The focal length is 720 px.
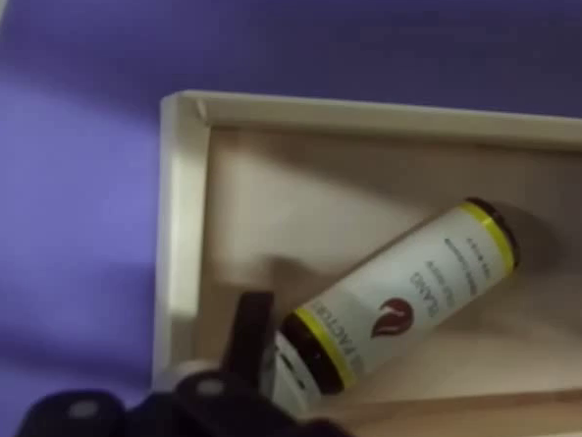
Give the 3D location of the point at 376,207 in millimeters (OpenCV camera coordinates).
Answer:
(24, -3, 197)

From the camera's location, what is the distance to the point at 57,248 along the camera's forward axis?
0.173 metres

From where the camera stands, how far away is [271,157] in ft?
0.611

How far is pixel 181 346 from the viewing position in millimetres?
170

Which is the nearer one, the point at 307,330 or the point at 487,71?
the point at 307,330

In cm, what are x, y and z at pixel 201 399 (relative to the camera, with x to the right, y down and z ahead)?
(-1.4, 2.8, 11.2)

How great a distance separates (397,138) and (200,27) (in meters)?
0.060

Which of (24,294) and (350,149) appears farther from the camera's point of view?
(350,149)

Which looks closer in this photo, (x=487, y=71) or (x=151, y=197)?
(x=151, y=197)

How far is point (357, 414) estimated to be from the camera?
19.8 cm

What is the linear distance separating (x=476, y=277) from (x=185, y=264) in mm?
76

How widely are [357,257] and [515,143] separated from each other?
57 millimetres

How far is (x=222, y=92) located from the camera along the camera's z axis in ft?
0.596

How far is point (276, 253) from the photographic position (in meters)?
0.190

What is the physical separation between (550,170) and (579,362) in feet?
0.209

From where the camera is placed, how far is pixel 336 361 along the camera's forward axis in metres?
0.168

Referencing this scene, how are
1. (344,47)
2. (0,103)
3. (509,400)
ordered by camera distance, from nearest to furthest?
(0,103) → (344,47) → (509,400)

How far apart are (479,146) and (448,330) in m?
0.054

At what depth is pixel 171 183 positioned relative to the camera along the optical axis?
0.555 ft

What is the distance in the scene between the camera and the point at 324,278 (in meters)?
0.194

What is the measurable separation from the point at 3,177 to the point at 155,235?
0.120 feet

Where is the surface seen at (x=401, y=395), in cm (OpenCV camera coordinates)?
(3.2, 5.1, 20.5)

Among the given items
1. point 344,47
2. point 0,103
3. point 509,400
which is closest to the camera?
point 0,103
